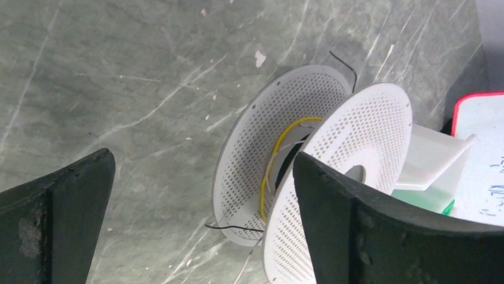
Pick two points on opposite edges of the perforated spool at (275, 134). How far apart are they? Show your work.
Real span ≈ 17.6 cm
Endpoints: (218, 225), (320, 65)
Apparent span = √((320 − 218)² + (225 − 65)²) = 190 px
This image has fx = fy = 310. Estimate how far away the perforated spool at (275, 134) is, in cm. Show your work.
Depth = focal length × real span ÷ apparent span = 310 × 17.6 ÷ 190 = 28.7 cm
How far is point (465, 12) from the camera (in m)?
0.441
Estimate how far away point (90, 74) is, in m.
0.169
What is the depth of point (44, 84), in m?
0.158
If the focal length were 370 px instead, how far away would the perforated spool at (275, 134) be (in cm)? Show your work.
Depth = focal length × real span ÷ apparent span = 370 × 17.6 ÷ 190 = 34.3 cm
